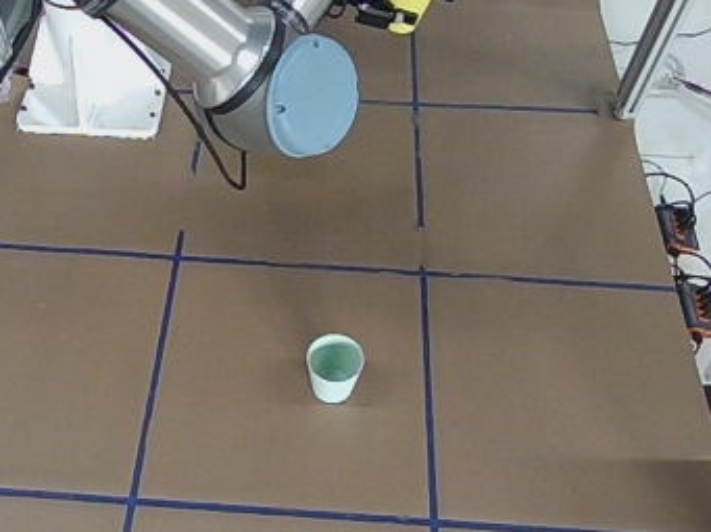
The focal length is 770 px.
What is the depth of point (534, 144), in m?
1.405
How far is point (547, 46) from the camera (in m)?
1.570
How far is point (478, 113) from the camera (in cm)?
145.6
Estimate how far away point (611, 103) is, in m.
1.435
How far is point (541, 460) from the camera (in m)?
1.059
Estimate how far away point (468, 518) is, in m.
1.011
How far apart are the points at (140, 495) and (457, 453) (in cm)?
43.5
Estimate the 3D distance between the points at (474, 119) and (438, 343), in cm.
50.6
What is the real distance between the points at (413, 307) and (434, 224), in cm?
17.9
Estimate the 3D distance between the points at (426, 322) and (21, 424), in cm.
61.4
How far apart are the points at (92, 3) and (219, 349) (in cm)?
59.6
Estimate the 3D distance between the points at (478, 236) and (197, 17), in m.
0.730
